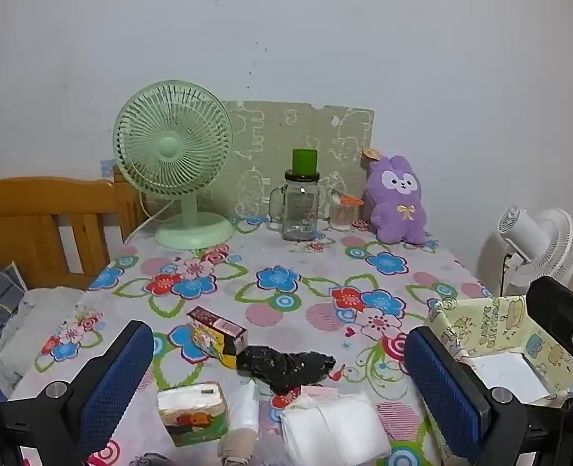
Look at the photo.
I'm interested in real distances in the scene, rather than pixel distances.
Distance of the spot at pixel (x=398, y=372) relative to the spot at pixel (x=110, y=256)?
=> Approx. 78.3 cm.
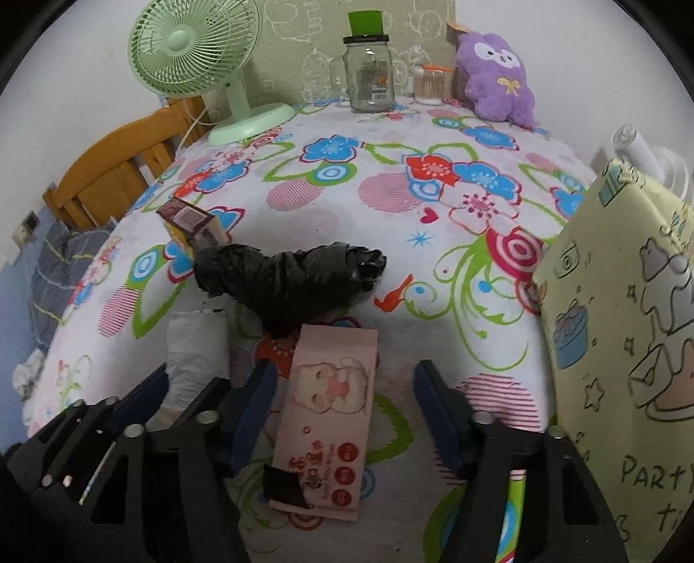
Distance of the spot at pixel (x=145, y=176) relative to the spot at pixel (x=387, y=489)?
=> Approx. 89.9 cm.
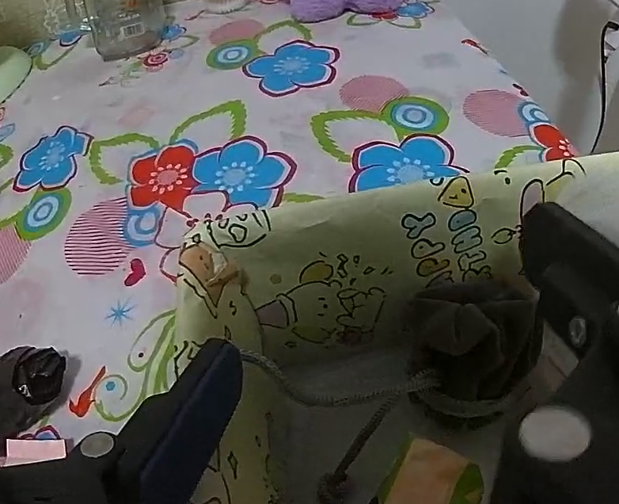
Distance of the spot at pixel (x=271, y=404) relative to the spot at pixel (x=563, y=318)?
=> Approx. 13.4 cm.
